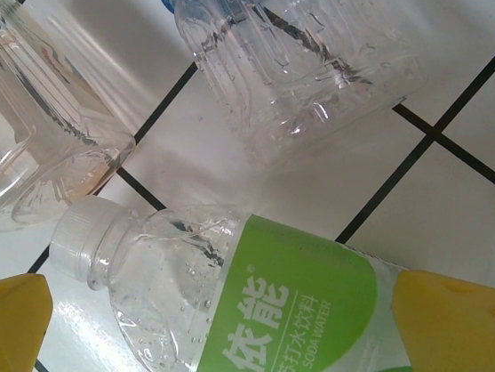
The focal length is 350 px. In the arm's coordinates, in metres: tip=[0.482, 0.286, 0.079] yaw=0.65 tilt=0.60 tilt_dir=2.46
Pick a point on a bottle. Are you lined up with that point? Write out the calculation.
Bottle: pixel (218, 287)
Where the gripper would land if lowered straight down: (225, 285)
Gap right in the picture: about -0.002 m
Gap up in the picture: about -0.001 m
Picture right, in the arm's axes = (cos(yaw), sin(yaw)) = (cos(0.65), sin(0.65)) = (0.796, 0.605)
Picture up, in the arm's axes = (-sin(yaw), cos(yaw)) = (-0.605, 0.796)
Move = gap right * picture right + gap up * picture up = -0.002 * (0.796, 0.605) + (-0.001) * (-0.605, 0.796) = (-0.001, -0.002) m
Goal = tip + move = (0.482, 0.286) + (-0.001, -0.002) = (0.481, 0.284) m
Length of the move = sqrt((-0.001)^2 + (-0.002)^2) = 0.002 m
Lined up (within 0.02 m)? 0.002 < 0.02, so yes
